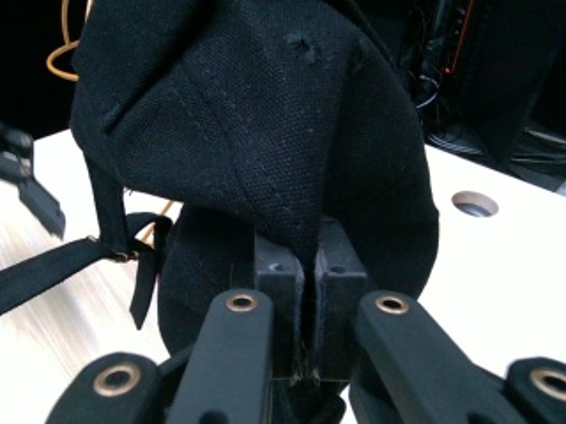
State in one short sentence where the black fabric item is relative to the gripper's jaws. The black fabric item is held between the gripper's jaws.
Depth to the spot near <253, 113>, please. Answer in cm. 8
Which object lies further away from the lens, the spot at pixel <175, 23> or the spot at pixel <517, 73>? spot at pixel <517, 73>
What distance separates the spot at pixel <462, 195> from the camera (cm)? 47
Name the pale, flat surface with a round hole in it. a tabletop
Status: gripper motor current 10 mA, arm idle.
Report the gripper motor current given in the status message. 10 mA
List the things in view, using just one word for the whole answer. bag, gripper, table, strap, cables
